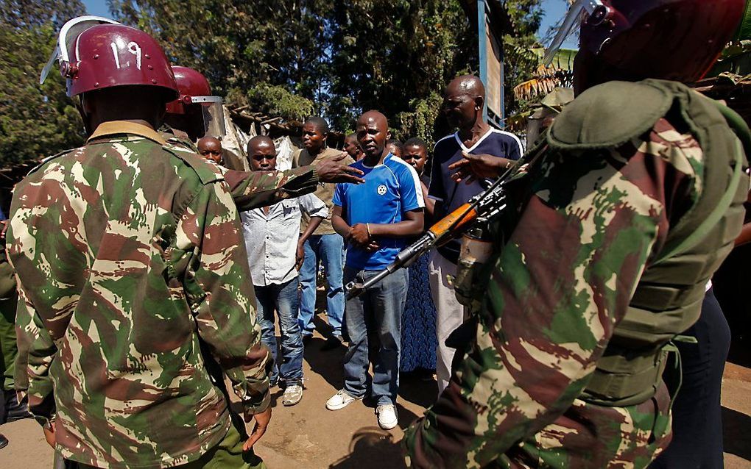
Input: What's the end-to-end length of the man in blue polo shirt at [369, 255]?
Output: 148.0 centimeters
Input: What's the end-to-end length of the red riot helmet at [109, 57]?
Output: 27.1 centimeters
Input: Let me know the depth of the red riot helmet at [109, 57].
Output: 114.4 centimeters
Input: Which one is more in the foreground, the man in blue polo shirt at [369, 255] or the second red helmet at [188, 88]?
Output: the second red helmet
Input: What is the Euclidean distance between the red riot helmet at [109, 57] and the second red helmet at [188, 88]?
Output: 62.4 centimeters
